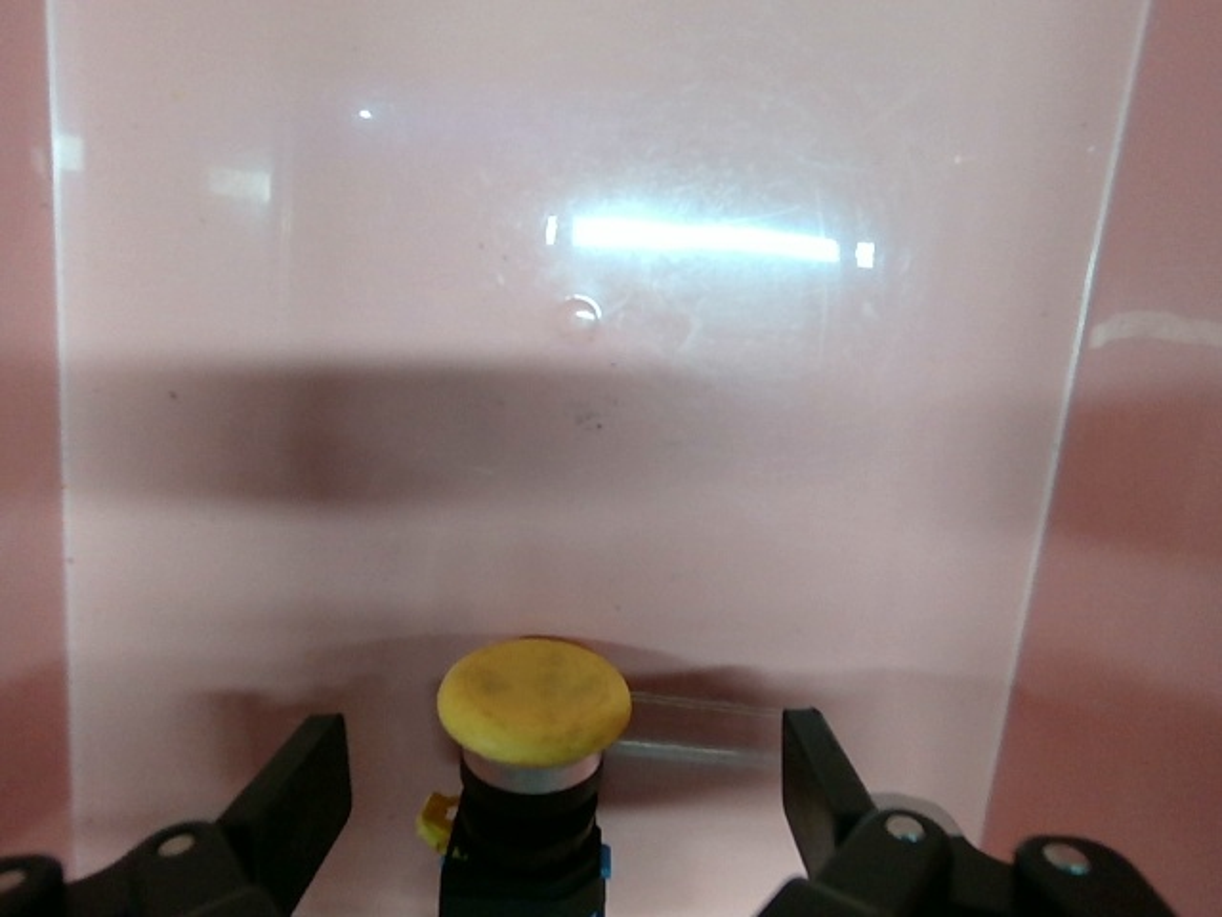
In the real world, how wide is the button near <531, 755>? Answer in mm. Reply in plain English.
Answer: The real width of the button near <531, 755> is roughly 39 millimetres.
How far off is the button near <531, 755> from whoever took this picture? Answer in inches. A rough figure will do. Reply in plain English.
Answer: From the lens, the button near <531, 755> is about 6 inches away.
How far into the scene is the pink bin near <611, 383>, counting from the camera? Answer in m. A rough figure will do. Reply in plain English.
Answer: The pink bin near <611, 383> is at a depth of 0.16 metres.
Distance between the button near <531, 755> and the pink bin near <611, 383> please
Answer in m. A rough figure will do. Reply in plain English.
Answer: The distance of the button near <531, 755> from the pink bin near <611, 383> is about 0.08 metres.
